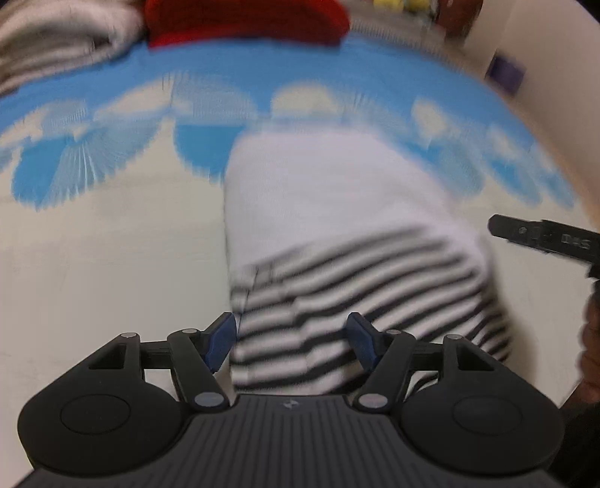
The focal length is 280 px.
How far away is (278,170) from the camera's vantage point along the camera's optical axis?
0.820ft

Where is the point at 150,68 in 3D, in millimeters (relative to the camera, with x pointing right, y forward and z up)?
(-323, 466, 411)

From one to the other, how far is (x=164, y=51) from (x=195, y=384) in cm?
78.4

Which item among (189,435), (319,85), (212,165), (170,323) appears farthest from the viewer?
(319,85)

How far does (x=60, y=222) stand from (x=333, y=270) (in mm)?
311

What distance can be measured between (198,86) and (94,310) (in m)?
0.430

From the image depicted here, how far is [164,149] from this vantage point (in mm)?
328

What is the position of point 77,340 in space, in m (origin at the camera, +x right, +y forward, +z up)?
(-0.198, 0.189, -0.081)

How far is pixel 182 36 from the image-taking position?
537 mm

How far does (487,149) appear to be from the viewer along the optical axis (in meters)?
0.540

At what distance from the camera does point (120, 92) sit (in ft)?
1.317

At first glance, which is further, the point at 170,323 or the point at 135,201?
the point at 135,201

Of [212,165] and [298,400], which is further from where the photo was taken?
[212,165]

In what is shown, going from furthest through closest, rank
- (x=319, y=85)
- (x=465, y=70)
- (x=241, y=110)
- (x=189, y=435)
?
(x=465, y=70) → (x=319, y=85) → (x=241, y=110) → (x=189, y=435)

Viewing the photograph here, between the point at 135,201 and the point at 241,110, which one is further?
the point at 241,110

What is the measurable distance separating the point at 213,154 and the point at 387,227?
24.1 centimetres

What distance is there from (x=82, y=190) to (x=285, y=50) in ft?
2.072

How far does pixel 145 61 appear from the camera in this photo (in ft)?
1.608

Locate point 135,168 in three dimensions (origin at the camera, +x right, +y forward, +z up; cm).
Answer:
(-20.2, 30.3, 10.6)

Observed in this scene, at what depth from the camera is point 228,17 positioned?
1.721 ft

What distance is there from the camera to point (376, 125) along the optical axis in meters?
0.463

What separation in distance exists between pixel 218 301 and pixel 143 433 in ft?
0.645

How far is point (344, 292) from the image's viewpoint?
0.185 meters
